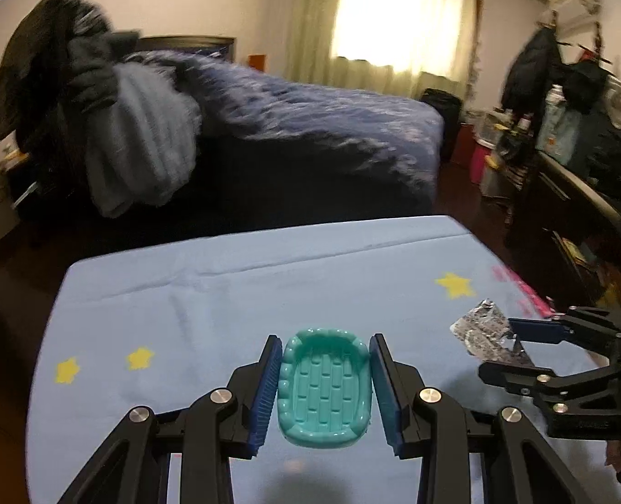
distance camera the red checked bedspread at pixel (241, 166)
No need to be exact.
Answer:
I can't find the red checked bedspread in this picture.
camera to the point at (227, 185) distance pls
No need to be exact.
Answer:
78 cm.
